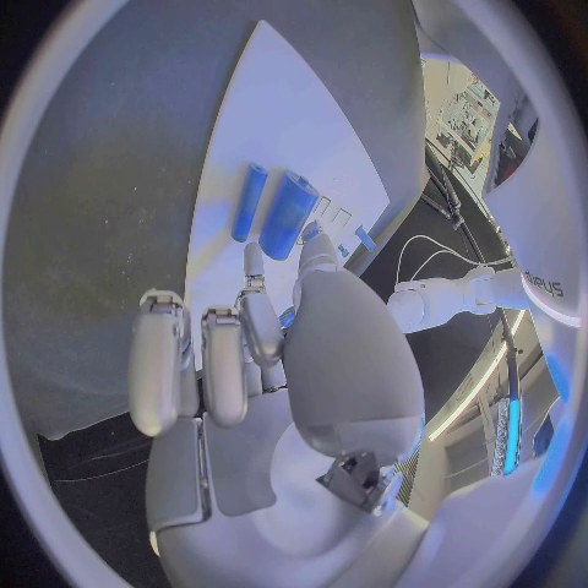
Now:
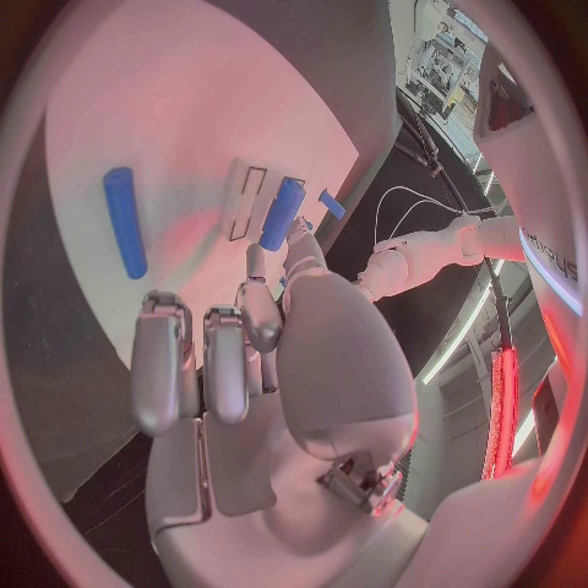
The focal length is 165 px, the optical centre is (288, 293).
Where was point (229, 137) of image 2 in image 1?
[314, 172]
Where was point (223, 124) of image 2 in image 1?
[313, 163]
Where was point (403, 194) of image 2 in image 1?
[425, 243]
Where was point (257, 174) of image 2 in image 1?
[324, 202]
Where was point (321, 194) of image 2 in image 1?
[357, 229]
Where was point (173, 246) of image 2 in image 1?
[260, 232]
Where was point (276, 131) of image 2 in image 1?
[339, 175]
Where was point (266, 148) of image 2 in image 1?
[331, 185]
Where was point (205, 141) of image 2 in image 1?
[301, 170]
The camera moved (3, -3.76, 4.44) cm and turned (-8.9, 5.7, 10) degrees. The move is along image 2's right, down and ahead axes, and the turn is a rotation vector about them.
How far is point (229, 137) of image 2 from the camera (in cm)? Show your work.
Match in image 1: (314, 172)
Lens distortion: too large to triangulate
Depth: about 8.3 cm
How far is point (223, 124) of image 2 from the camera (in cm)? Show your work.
Match in image 1: (313, 163)
Lens distortion: too large to triangulate
Depth: about 7.4 cm
